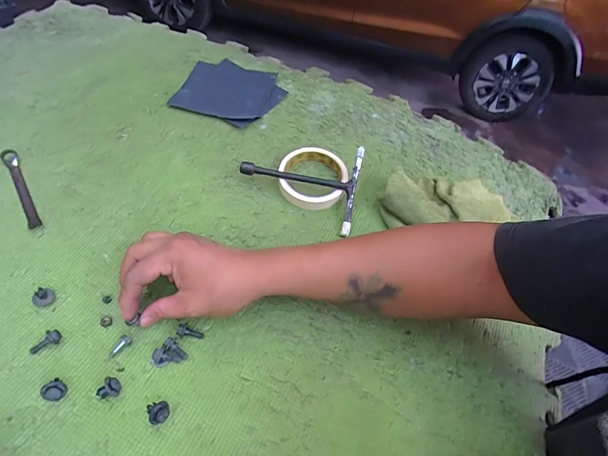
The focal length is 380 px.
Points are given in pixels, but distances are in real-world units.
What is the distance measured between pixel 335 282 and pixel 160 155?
32.0cm

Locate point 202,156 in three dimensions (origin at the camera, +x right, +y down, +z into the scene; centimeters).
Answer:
(-14.2, -9.9, 53.5)

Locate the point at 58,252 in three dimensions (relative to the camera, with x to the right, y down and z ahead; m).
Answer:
(-0.275, 0.028, 0.428)

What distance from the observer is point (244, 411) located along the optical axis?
353mm

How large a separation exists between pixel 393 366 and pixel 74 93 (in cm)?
60.8

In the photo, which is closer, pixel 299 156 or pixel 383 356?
pixel 383 356

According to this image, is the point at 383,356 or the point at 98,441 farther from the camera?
the point at 383,356

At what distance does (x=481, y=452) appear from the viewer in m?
0.368

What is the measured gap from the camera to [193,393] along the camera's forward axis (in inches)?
14.01

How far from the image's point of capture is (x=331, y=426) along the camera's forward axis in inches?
14.07

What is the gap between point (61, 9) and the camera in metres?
0.759

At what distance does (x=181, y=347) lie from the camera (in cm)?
38.3

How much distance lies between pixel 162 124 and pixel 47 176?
165mm

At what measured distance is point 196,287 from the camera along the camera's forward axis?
0.360m

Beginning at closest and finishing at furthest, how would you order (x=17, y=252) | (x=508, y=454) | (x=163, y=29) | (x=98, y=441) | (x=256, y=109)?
(x=98, y=441) → (x=508, y=454) → (x=17, y=252) → (x=256, y=109) → (x=163, y=29)

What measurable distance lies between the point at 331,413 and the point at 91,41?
0.732 meters

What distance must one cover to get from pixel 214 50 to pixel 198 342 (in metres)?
0.517

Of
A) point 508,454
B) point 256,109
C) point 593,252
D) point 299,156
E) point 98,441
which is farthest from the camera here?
point 256,109

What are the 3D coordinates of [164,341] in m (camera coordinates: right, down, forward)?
(-0.139, 0.113, 0.381)

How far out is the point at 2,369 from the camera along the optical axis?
33.9 cm

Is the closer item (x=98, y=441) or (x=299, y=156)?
(x=98, y=441)

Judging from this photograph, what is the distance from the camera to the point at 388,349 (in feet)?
1.354

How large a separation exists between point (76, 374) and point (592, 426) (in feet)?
1.446
